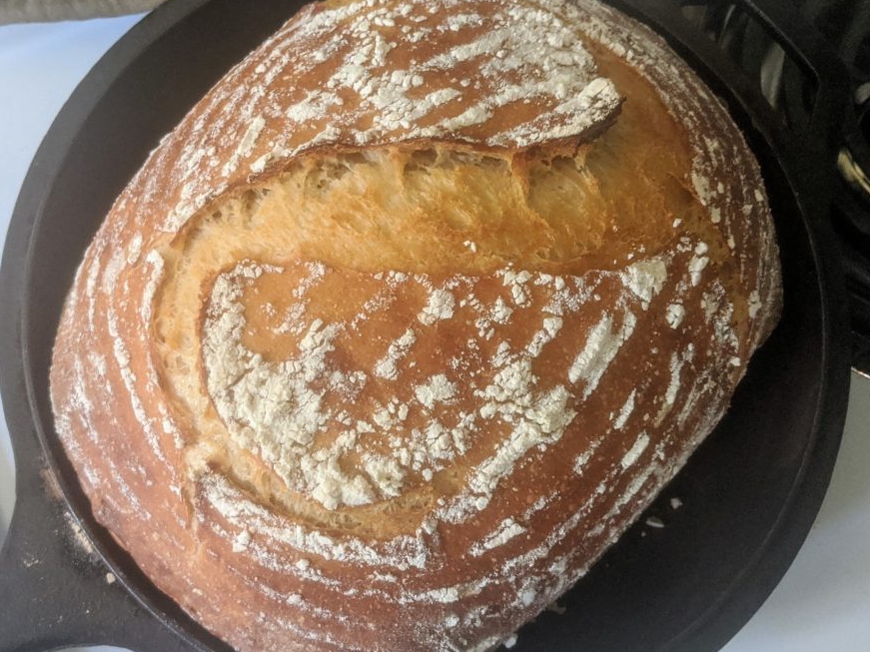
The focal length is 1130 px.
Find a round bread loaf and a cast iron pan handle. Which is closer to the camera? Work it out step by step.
Round bread loaf: at (415, 322), depth ≈ 30.6 cm
Cast iron pan handle: at (777, 26), depth ≈ 35.9 cm
Comparison: 30.6 < 35.9
Answer: round bread loaf
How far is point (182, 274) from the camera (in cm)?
32.0
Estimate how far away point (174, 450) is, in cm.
31.4
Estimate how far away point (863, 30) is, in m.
0.374
